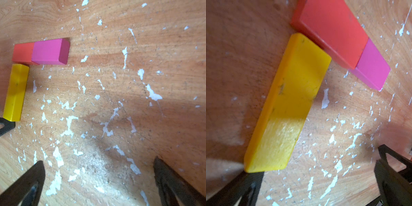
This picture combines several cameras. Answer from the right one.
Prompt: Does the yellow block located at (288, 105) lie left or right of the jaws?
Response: Left.

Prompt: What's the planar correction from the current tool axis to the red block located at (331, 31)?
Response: Right: 0.9 centimeters and up: 9.1 centimeters.

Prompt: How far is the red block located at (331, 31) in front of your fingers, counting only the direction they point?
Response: 2.6 centimeters.

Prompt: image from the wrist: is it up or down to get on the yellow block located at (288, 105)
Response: Up.

